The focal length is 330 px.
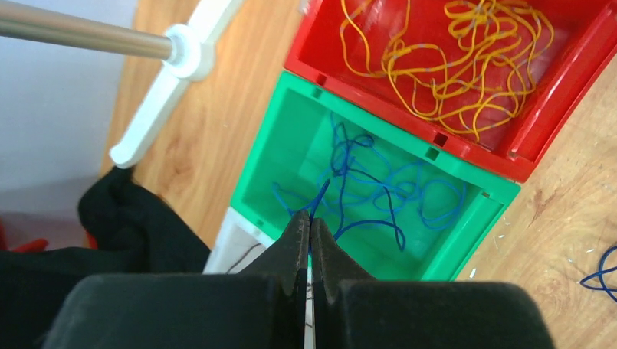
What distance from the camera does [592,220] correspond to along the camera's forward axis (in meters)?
0.225

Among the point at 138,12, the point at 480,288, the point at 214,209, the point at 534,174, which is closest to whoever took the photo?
the point at 480,288

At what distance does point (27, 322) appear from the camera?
360 millimetres

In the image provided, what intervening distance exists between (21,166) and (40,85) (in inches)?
4.31

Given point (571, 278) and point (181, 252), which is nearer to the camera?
point (571, 278)

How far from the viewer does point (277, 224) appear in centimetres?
26.4

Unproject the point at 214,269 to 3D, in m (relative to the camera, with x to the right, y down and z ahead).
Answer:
(-0.085, 0.086, 0.300)

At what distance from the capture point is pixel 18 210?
44.1cm

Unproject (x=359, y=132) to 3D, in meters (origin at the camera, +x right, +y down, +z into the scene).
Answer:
(0.045, -0.038, 0.299)

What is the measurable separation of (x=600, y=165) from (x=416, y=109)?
0.426 ft

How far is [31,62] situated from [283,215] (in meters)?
0.348

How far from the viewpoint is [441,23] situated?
0.843ft

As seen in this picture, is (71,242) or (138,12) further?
(71,242)

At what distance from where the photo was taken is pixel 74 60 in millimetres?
409

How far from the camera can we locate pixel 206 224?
410 mm

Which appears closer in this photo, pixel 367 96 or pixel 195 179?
pixel 367 96

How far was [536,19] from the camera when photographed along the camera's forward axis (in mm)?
223

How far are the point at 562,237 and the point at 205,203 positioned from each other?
355 mm

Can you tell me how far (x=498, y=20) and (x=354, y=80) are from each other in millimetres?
114

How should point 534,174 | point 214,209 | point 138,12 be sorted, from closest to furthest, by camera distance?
1. point 534,174
2. point 214,209
3. point 138,12

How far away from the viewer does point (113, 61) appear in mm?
446

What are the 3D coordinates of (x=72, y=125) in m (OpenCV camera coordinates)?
(-0.317, -0.065, 0.445)

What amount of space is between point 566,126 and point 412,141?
120mm
